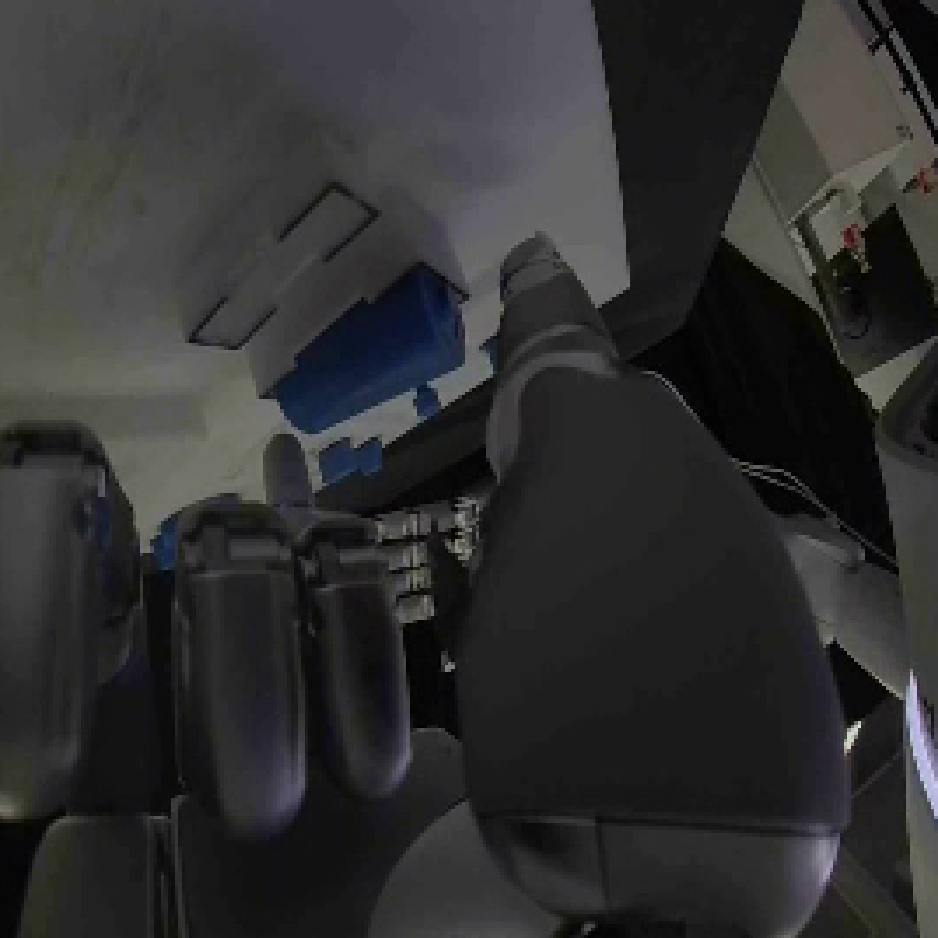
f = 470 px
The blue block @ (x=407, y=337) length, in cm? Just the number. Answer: 5.9
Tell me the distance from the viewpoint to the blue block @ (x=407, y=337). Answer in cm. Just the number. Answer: 12.4
